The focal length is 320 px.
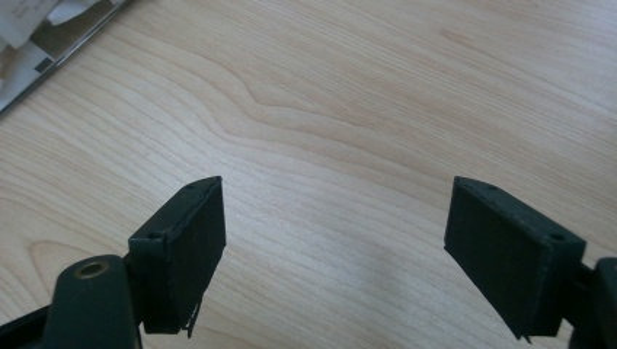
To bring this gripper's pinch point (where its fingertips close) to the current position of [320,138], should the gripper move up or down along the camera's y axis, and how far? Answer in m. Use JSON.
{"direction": "up", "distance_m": 0.025}

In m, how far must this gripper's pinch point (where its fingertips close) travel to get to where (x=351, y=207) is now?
0.044

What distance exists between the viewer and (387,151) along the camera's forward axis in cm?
16.7

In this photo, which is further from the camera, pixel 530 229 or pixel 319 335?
pixel 319 335

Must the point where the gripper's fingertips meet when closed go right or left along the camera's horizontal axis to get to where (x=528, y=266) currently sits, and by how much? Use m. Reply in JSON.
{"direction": "right", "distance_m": 0.039}

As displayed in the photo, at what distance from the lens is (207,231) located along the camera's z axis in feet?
0.277

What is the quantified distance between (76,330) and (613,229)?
0.208 meters

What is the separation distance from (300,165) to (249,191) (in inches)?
1.14

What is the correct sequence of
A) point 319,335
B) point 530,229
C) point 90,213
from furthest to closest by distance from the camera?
point 90,213, point 319,335, point 530,229

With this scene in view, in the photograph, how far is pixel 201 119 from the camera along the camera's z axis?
0.175 metres

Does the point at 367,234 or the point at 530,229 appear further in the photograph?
the point at 367,234

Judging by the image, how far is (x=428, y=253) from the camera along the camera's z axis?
145 millimetres

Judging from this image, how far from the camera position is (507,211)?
0.245ft

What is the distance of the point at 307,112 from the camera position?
0.177 meters

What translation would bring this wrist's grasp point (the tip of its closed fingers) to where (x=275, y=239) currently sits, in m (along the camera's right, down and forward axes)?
(-0.024, 0.024, 0.035)

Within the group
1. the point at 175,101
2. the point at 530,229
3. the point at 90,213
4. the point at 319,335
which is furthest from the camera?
the point at 175,101

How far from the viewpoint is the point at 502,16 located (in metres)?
0.210

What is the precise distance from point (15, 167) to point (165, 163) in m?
0.077

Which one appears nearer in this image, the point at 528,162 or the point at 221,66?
the point at 528,162

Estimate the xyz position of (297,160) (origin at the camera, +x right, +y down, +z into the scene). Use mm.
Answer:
(-5, -7, 164)

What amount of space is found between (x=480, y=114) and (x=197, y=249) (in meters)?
0.168

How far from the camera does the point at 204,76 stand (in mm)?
187

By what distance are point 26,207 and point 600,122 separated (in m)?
0.304

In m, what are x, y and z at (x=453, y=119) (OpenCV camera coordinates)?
(0.081, -0.030, 0.175)

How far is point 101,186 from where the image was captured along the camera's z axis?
158 millimetres

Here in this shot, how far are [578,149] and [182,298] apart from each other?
0.665ft

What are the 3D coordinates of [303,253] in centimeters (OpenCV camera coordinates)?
(-0.2, 3.6, 14.5)
